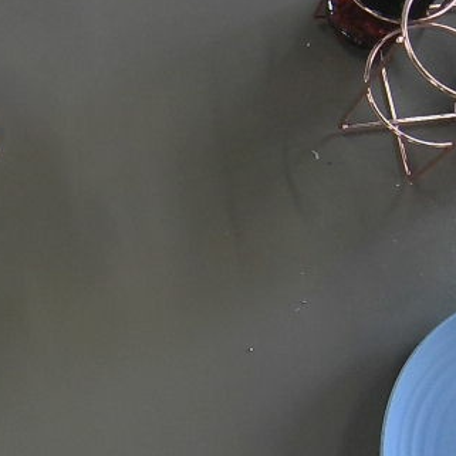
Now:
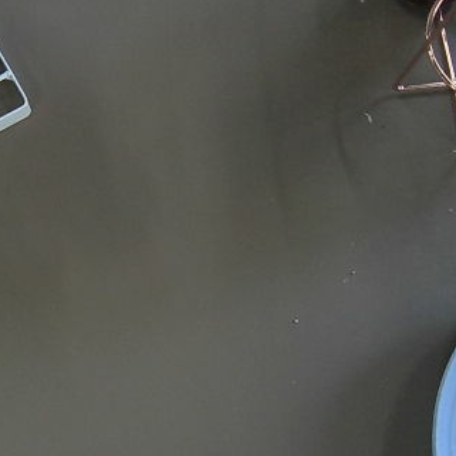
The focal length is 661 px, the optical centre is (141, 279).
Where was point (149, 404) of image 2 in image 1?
[112, 433]
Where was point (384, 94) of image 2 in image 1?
[330, 132]
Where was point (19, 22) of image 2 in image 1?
out of view
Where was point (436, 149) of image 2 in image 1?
[380, 184]
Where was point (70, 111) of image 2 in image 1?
[32, 151]
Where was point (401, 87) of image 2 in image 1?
[345, 126]
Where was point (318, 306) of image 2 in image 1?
[272, 334]
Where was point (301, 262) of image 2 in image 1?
[255, 292]
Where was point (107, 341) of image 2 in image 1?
[70, 373]
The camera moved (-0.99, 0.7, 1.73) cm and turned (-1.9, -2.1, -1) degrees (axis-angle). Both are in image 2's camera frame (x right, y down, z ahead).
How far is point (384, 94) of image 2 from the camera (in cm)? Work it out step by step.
In image 1: (330, 132)
Lens distortion: small
With the camera's turn undone = (330, 132) rotated by (1.9, 2.1, 1) degrees = (361, 111)
Disparity in x = 361 - 384 = -23 px
Pixels from centre = 361 - 141 = 220 px
Depth = (focal length × move right - pixels from centre × move ahead) / disparity = (661 × (-0.99) - 220 × 1.73) / (-23) = (-654.39 - 380.6) / (-23) = -1034.99 / (-23) = 45.0 cm
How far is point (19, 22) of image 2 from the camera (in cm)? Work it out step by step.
In image 1: out of view, so can't triangulate
Depth ≈ 45.5 cm
